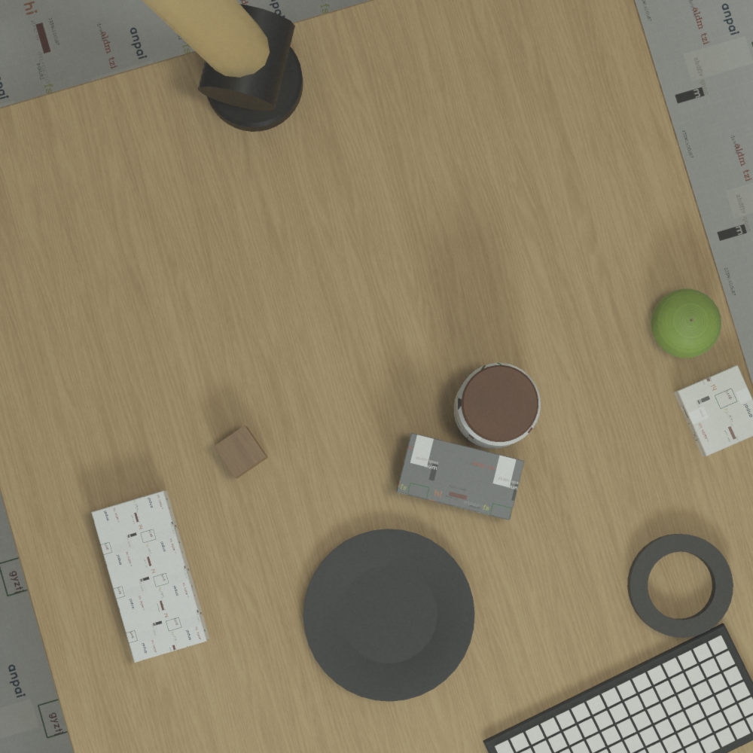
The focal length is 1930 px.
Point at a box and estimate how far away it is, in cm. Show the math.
Position in the image: (150, 576)
Opposite edges: (128, 500), (172, 651)
Size in the image = sqrt((172 - 128)^2 + (651 - 500)^2) = 157 px
Actual size: about 17.4 cm
Distance from the camera = focal length * actual size / size in the image = 1930 * 17.4 / 157 = 213.9 cm
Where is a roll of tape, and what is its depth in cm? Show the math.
Position in the image: (715, 599)
Opposite edges: (627, 585), (733, 585)
Size in the image = 733 - 627 = 106 px
Actual size: about 11.8 cm
Distance from the camera = focal length * actual size / size in the image = 1930 * 11.8 / 106 = 214.8 cm
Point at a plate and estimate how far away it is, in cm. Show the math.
Position in the image: (388, 614)
Opposite edges: (328, 554), (449, 675)
Size in the image = sqrt((449 - 328)^2 + (675 - 554)^2) = 171 px
Actual size: about 19.1 cm
Distance from the camera = focal length * actual size / size in the image = 1930 * 19.1 / 171 = 215.6 cm
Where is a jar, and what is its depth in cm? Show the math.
Position in the image: (497, 406)
Opposite edges: (465, 437), (528, 375)
Size in the image = sqrt((528 - 465)^2 + (437 - 375)^2) = 88 px
Actual size: about 9.8 cm
Distance from the camera = focal length * actual size / size in the image = 1930 * 9.8 / 88 = 214.9 cm
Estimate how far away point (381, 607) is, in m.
2.173
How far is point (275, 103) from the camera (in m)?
2.079
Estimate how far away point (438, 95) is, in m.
2.215
